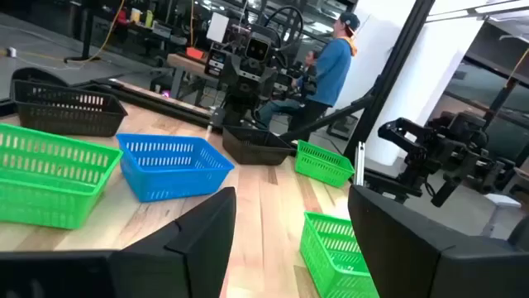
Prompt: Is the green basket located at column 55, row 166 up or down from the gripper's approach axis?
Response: Move down.

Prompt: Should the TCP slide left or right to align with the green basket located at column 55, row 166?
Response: That's left.

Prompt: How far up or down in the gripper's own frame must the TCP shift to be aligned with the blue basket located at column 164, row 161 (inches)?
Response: It's 4.7 in down.

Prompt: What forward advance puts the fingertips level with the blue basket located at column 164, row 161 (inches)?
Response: Around 13.1 in forward.

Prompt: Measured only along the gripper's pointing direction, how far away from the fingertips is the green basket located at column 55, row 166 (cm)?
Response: 22.0 cm or so.

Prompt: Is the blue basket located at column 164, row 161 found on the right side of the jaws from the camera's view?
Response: Nope

